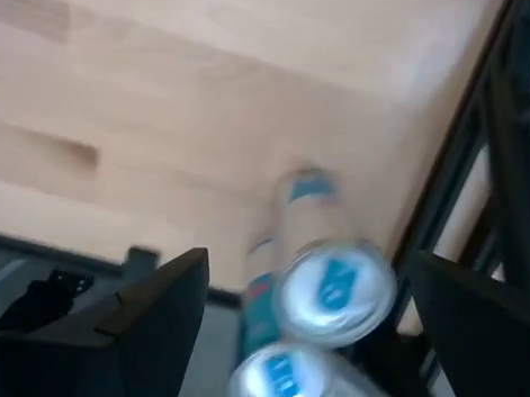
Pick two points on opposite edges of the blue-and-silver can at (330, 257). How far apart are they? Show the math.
Real size ≈ 5.0 cm
Opposite edges: (278, 257), (383, 257)
Size in pixels = 383 − 278 = 105 px
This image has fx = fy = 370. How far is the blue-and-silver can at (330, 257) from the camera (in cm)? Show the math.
Depth = focal length × real size / size in pixels = 370 × 5.0 / 105 = 17.6 cm
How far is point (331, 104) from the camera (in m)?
0.269
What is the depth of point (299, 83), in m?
0.264
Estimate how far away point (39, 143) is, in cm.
27.2
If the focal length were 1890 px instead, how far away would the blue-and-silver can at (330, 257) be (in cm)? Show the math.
Depth = focal length × real size / size in pixels = 1890 × 5.0 / 105 = 90.0 cm
